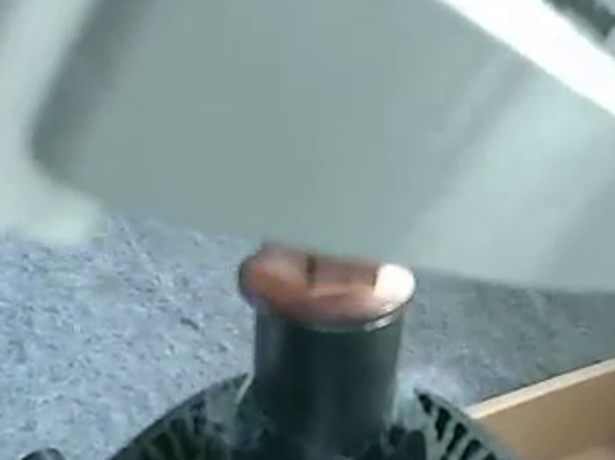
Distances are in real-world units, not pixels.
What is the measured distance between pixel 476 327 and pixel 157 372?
15.8 cm

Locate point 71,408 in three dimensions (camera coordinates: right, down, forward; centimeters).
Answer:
(-7.1, 5.4, 27.5)

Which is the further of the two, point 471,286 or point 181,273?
point 471,286

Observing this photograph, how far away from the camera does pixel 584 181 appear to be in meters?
0.074

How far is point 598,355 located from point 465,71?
380mm

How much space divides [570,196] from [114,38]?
0.039 m

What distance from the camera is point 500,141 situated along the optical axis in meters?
0.067

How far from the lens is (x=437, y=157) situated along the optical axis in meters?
0.066

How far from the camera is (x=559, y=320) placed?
1.398ft

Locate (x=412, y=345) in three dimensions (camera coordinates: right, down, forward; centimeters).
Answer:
(4.4, 4.8, 36.4)

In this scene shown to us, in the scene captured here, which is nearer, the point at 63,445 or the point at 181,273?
the point at 63,445

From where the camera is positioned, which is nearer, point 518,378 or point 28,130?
point 28,130

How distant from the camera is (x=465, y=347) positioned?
1.238 feet

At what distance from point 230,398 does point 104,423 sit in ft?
0.556

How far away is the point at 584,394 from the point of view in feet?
0.989

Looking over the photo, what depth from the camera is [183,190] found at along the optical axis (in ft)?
0.212

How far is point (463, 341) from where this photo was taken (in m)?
0.381
